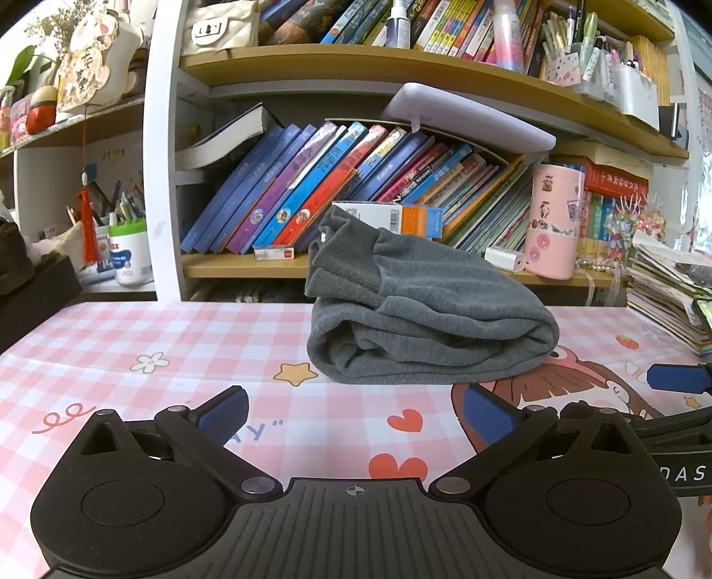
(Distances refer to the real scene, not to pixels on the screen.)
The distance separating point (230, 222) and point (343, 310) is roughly 31 cm.
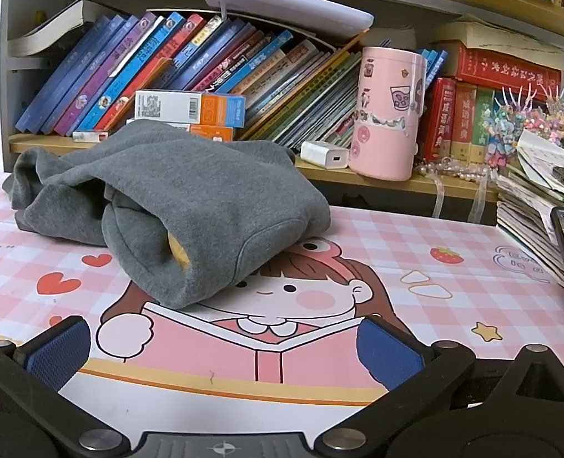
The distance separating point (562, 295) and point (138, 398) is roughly 39 cm.
